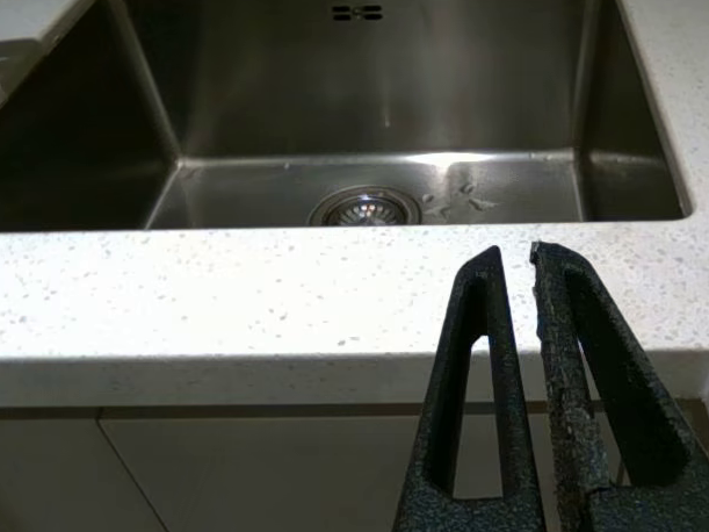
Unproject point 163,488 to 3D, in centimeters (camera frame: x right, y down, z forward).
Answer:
(-12.1, 14.4, 50.2)

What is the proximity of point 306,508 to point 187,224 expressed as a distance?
1.339ft

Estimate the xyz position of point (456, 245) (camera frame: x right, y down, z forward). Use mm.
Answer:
(58, -11, 421)

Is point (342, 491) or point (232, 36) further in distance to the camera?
point (232, 36)

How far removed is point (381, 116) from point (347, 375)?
50.3 cm

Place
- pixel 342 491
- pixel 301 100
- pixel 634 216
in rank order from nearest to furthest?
pixel 342 491 < pixel 634 216 < pixel 301 100

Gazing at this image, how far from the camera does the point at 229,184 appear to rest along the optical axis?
0.87 meters

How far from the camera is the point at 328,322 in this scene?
15.37 inches

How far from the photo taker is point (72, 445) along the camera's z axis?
47.6cm

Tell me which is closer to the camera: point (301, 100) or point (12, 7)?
point (12, 7)

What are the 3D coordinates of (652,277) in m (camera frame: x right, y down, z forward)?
(0.159, 0.006, 0.383)

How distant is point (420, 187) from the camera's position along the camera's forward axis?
0.82m

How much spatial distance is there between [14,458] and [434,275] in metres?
0.29

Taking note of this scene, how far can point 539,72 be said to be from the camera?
771 mm

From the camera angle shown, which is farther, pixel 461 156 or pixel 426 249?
pixel 461 156

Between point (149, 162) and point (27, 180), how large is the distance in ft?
0.68

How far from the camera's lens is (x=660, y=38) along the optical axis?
575 millimetres

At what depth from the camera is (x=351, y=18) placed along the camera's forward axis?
770mm

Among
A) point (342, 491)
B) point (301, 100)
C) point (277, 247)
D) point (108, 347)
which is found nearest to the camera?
point (108, 347)

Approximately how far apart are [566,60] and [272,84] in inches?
12.33

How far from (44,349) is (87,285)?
0.154 feet

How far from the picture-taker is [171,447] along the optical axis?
468 mm

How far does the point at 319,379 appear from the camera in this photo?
385mm
